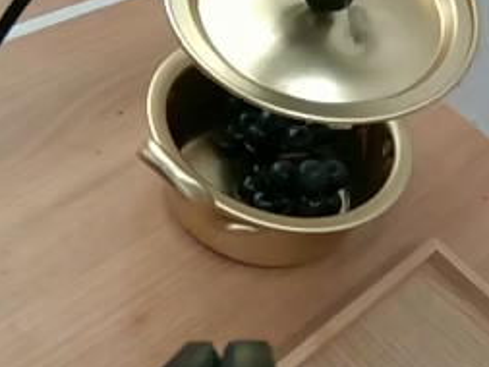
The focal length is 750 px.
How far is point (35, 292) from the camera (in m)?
0.416
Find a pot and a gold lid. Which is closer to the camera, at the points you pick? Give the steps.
Pot: at (186, 103), depth ≈ 49.2 cm
Gold lid: at (372, 62), depth ≈ 39.9 cm
Compare the depths: 39.9 < 49.2
Closer to the camera: gold lid
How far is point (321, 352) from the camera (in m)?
0.430
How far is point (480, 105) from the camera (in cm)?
61.0
